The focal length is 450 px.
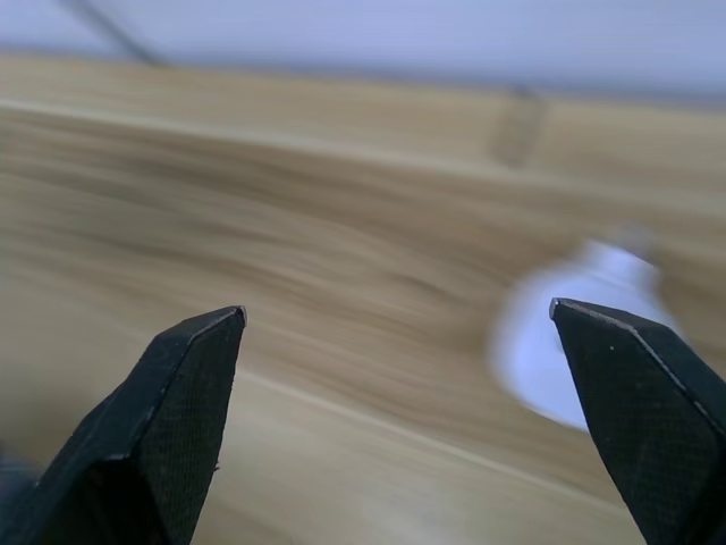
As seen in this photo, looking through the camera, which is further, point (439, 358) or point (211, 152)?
point (211, 152)

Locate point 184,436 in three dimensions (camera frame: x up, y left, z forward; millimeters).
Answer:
(-26, 28, 68)

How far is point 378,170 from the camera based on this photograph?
270 mm

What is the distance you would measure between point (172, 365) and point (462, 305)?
184 mm

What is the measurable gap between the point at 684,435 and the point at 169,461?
73 millimetres

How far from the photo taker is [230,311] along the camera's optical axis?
0.097 m

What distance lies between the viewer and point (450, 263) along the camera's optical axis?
0.794 ft

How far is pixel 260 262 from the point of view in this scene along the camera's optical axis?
27.4 cm

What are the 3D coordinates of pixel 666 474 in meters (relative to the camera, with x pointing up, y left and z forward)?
(-0.030, -0.045, 0.065)

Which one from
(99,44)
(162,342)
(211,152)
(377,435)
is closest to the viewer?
(162,342)

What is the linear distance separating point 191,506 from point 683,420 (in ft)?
0.245

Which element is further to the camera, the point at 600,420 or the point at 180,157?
the point at 180,157

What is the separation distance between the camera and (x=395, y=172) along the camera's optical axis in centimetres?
26.7

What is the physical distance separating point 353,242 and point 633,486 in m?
0.202

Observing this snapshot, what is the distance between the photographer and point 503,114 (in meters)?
0.261

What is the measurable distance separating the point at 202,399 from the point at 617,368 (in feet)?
0.239

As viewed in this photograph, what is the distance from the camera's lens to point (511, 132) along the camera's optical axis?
25.6 cm

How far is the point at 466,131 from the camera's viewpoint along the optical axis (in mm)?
263

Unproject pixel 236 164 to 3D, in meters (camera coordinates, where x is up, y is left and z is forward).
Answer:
(0.073, 0.086, 0.300)

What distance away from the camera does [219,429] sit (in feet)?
0.273

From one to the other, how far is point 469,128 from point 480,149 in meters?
0.016

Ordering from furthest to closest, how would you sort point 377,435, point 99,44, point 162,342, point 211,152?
point 99,44
point 211,152
point 377,435
point 162,342
